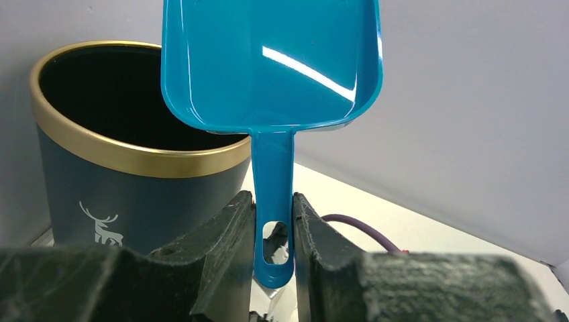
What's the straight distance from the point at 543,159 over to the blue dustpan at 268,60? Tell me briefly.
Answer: Best guess: 801mm.
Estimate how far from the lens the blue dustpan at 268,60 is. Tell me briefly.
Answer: Looks like 162mm.
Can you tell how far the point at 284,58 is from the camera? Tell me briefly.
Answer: 162mm or so.
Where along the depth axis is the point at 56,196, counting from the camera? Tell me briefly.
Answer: Approximately 272mm.
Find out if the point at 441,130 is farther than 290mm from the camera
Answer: yep
